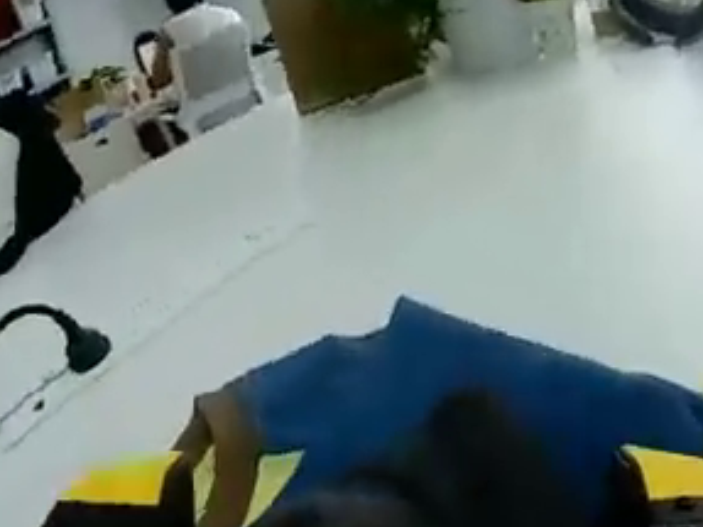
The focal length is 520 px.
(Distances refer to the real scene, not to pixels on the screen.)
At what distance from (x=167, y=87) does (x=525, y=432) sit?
2.797 metres

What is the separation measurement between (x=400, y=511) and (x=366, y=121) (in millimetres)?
542

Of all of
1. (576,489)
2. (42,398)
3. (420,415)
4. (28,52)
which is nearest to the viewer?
(576,489)

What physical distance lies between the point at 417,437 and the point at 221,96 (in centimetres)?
254.9

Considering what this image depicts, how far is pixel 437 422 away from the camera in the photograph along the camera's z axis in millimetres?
178

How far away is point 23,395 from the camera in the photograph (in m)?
0.318

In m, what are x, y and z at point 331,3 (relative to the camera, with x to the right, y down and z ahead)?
(-0.037, -0.390, 0.709)

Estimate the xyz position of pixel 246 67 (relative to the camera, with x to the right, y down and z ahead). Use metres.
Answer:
(-0.558, -0.992, 2.471)

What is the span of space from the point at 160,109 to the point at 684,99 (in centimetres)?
270.5

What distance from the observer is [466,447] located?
0.162 m

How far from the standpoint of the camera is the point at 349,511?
16.0cm

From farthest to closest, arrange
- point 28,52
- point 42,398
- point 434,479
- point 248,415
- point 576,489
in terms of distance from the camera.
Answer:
point 28,52, point 42,398, point 248,415, point 434,479, point 576,489

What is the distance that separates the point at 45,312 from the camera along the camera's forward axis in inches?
12.10

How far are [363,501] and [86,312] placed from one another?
34.0 cm

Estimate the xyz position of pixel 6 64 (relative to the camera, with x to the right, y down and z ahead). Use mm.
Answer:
(-3180, -1688, 3622)

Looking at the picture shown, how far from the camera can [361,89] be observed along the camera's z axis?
78.3 cm

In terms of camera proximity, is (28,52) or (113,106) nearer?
(113,106)

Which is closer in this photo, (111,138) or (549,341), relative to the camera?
(549,341)

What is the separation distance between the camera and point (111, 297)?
415mm

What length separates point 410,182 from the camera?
41.1 cm

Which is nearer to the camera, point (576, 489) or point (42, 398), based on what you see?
point (576, 489)

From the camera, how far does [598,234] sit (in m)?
0.261

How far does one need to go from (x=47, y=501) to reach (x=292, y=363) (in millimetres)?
159
